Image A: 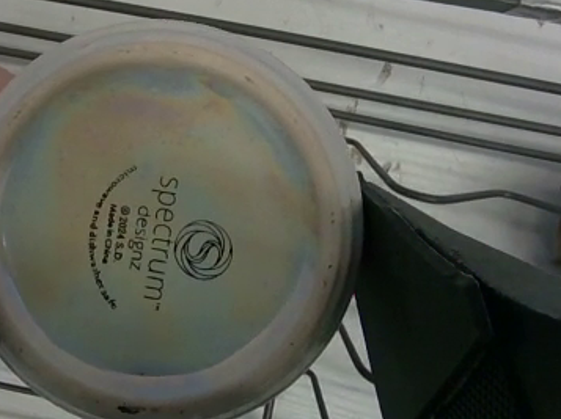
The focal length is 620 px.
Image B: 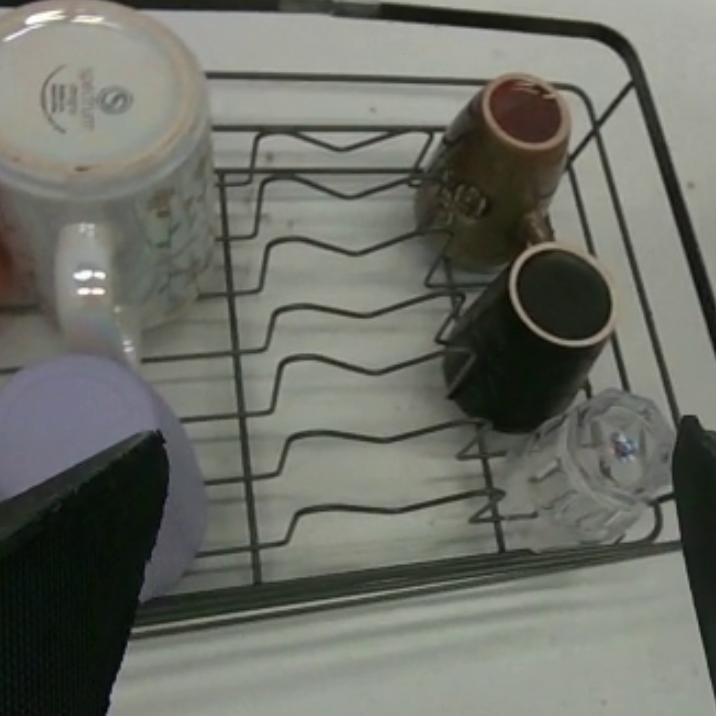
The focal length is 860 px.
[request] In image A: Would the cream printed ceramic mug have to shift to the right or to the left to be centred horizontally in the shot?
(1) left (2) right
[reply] 2
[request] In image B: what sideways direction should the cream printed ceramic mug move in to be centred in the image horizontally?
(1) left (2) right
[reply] 2
